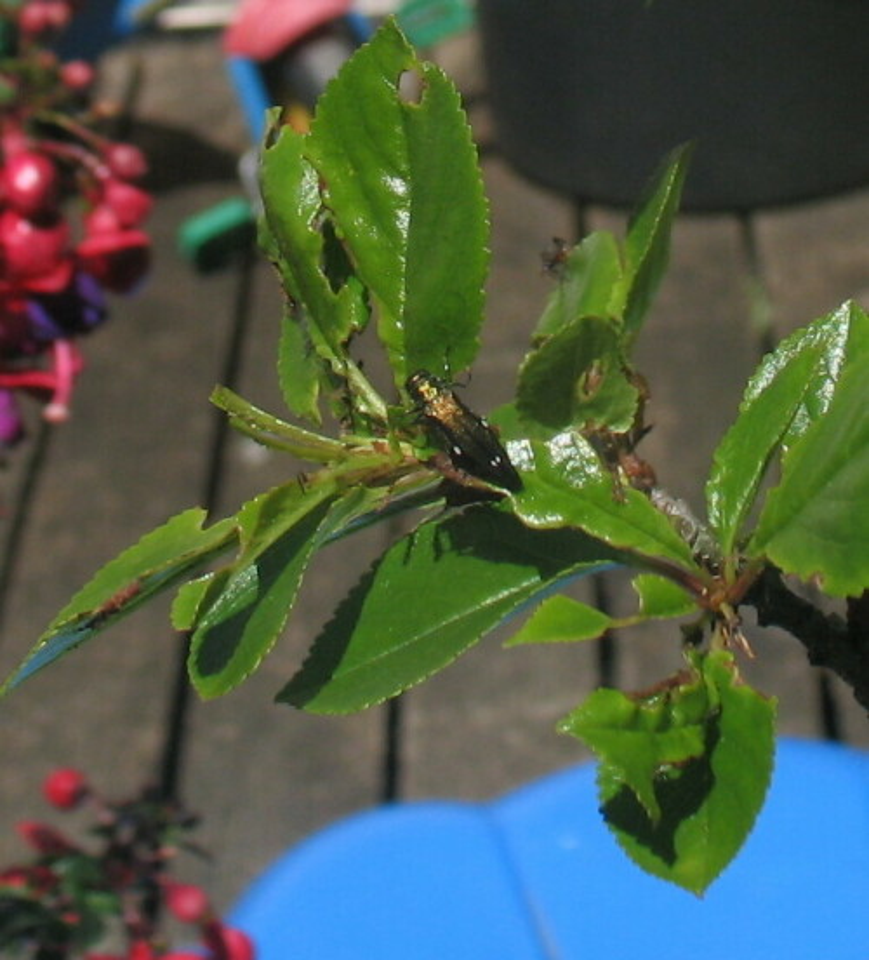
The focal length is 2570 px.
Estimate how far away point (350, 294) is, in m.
0.252
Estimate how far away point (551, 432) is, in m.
0.242
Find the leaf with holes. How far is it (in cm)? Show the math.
Pixel: (405, 202)
Edge pixels: (371, 42), (444, 373)
Size in pixels = √((444 - 371)² + (373 - 42)²) = 339 px
Real size ≈ 3.2 cm
Distance = focal length × real size / size in pixels = 2570 × 3.2 / 339 = 24.3 cm
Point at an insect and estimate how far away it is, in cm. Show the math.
Pixel: (461, 432)
Edge pixels: (411, 376), (515, 493)
Size in pixels = √((515 - 411)² + (493 - 376)²) = 157 px
Real size ≈ 1.4 cm
Distance = focal length × real size / size in pixels = 2570 × 1.4 / 157 = 22.9 cm
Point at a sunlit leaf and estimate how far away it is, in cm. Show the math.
Pixel: (452, 606)
Edge pixels: (278, 696), (577, 533)
Size in pixels = √((577 - 278)² + (696 - 533)²) = 341 px
Real size ≈ 3.2 cm
Distance = focal length × real size / size in pixels = 2570 × 3.2 / 341 = 24.1 cm
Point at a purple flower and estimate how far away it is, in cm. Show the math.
Pixel: (66, 310)
Edge pixels: (30, 327), (101, 293)
Size in pixels = √((101 - 30)² + (327 - 293)²) = 79 px
Real size ≈ 1.3 cm
Distance = focal length × real size / size in pixels = 2570 × 1.3 / 79 = 42.3 cm
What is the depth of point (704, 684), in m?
0.235
